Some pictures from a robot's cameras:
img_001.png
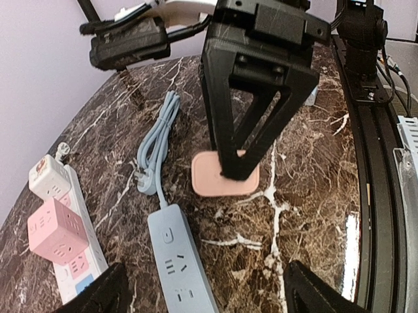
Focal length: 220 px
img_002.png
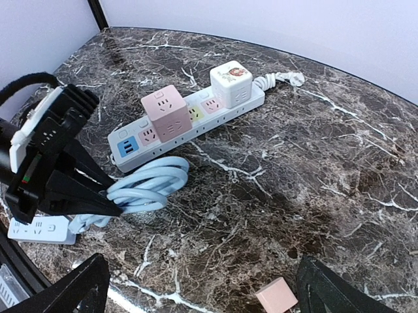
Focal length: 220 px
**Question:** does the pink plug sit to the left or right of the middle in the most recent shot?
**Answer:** right

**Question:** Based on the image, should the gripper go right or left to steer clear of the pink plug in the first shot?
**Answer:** right

